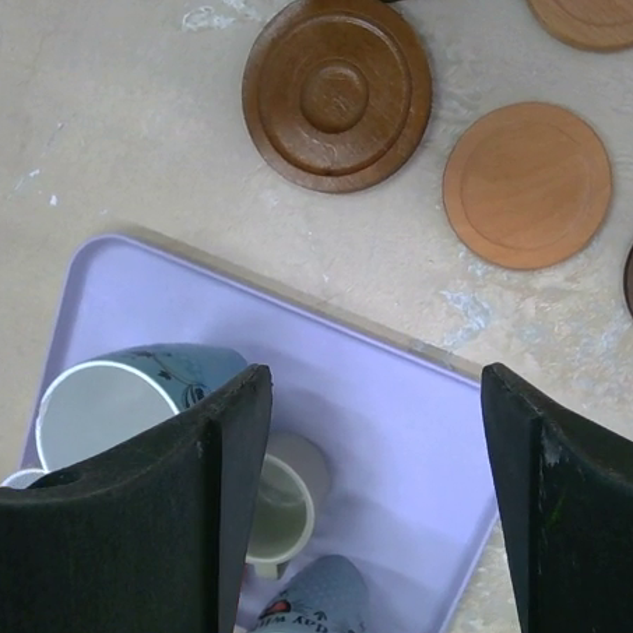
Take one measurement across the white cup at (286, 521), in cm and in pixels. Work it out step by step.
Actual size ≈ 8.2 cm
Endpoints: (274, 579), (304, 438)
Size in pixels = √((304 - 274)² + (579 - 438)²) = 144 px
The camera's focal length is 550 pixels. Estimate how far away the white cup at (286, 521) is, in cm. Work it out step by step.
Depth = focal length × actual size / size in pixels = 550 × 8.2 / 144 = 31.3 cm
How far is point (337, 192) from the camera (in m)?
0.318
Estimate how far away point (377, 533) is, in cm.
34.9
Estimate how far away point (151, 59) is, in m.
0.335
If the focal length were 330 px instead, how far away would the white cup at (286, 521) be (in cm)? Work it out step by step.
Depth = focal length × actual size / size in pixels = 330 × 8.2 / 144 = 18.8 cm
